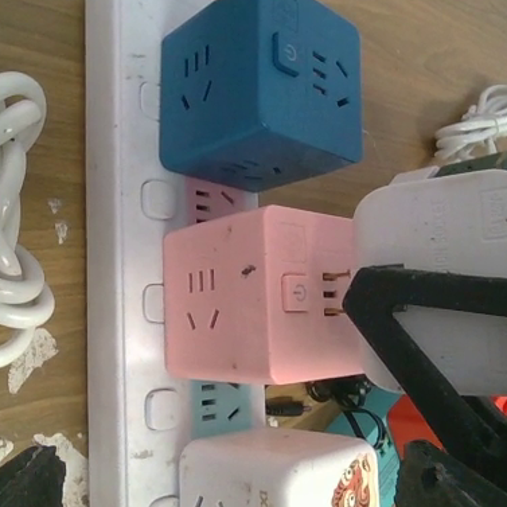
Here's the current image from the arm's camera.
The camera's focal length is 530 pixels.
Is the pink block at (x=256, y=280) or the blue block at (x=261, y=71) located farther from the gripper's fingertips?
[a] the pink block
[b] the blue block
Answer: b
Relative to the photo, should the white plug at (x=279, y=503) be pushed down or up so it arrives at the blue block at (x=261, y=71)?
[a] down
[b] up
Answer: b
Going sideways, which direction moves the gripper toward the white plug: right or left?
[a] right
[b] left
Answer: a
